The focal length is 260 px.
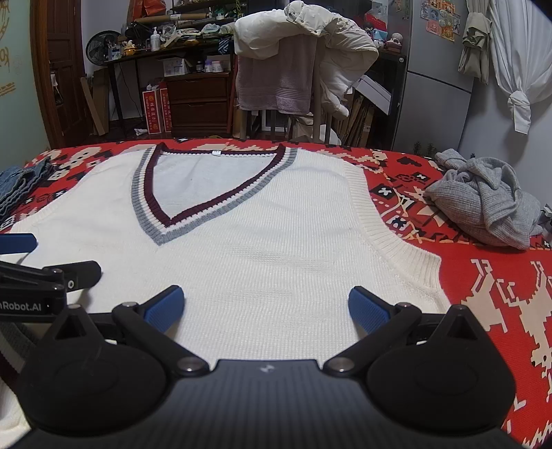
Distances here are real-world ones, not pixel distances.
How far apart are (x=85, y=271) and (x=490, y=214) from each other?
36.8 cm

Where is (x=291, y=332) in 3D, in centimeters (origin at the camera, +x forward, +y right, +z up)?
(14.9, 1.1, -6.1)

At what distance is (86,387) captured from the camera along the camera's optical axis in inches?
1.47

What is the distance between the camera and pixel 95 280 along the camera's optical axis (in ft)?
0.528

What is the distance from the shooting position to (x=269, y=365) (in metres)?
0.056

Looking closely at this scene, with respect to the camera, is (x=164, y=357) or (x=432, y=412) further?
(x=164, y=357)

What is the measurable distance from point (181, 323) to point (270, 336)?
2.26 inches

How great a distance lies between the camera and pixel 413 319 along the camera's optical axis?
3.09 inches

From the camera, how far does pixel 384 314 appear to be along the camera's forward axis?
102 mm

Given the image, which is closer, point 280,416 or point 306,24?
point 280,416

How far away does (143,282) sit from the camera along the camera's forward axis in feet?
0.579

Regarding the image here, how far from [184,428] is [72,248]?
245mm

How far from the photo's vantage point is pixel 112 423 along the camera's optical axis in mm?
31

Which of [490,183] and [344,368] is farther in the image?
[490,183]

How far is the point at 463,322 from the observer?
67 millimetres

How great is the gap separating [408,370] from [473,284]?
197 millimetres

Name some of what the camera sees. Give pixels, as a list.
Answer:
- gray sweater [483,207]

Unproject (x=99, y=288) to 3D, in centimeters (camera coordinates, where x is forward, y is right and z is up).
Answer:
(16.2, -13.4, -4.4)
